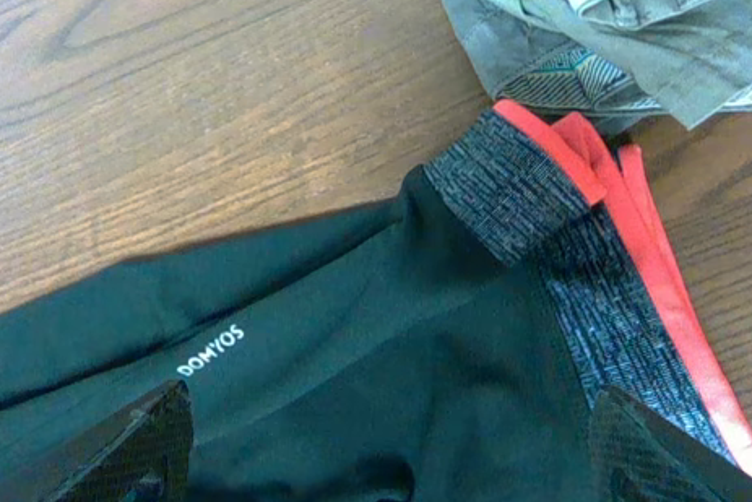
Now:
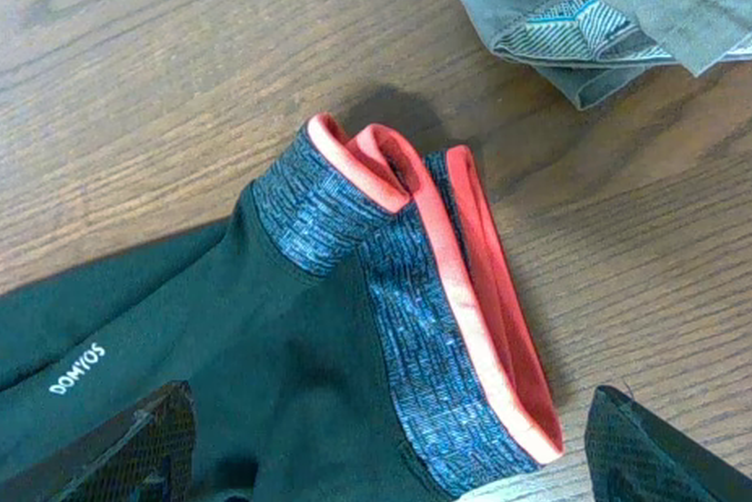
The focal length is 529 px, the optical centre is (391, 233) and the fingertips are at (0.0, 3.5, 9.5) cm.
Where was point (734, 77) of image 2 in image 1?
[726, 126]
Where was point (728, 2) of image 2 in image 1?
[718, 60]
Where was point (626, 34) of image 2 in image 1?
[622, 86]
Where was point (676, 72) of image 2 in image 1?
[669, 122]
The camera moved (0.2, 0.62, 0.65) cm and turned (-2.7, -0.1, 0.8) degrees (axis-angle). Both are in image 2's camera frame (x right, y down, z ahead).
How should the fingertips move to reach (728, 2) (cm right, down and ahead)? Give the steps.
Match in image 1: (718, 60)
Lens distortion: small
With the camera's turn undone = (718, 60) rotated by (2.7, 0.1, -0.8) degrees = (722, 27)
Parallax in y = 27 - 2 = 25 px
Pixels from centre = 27 - 233 = -206 px
Depth = (focal length * move down - pixels from centre * move ahead) / parallax = (529 * 0.62 - (-206) * 0.65) / 25 = (327.98 - (-133.9)) / 25 = 461.88 / 25 = 18.5 cm
Right of the camera ~ 11.9 cm
Down from the camera ~ -8.2 cm
Offset = (right, down, depth) - fingertips = (11.9, -8.2, 18.5) - (0.0, 3.5, 9.5) = (11.9, -11.7, 9.0) cm
Would the fingertips close on that exact spot? no
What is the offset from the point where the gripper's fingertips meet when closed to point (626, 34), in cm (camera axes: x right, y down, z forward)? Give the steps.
Match in image 1: (622, 86)
Lens distortion: small
With the camera's turn undone = (622, 86) rotated by (2.7, 0.1, -0.8) degrees = (624, 55)
Parallax in y = 55 - 34 = 21 px
Pixels from centre = 55 - 233 = -178 px
Depth = (focal length * move down - pixels from centre * move ahead) / parallax = (529 * 0.62 - (-178) * 0.65) / 21 = (327.98 - (-115.7)) / 21 = 443.68 / 21 = 21.1 cm
Right of the camera = (x - centre x) * depth / focal length = (626 - 391) * 21.1 / 529 = 9.4 cm
Down from the camera = (y - centre y) * depth / focal length = (34 - 233) * 21.1 / 529 = -7.9 cm
Offset = (right, down, depth) - fingertips = (9.4, -7.9, 21.1) - (0.0, 3.5, 9.5) = (9.4, -11.4, 11.6) cm
Would the fingertips close on that exact spot? no
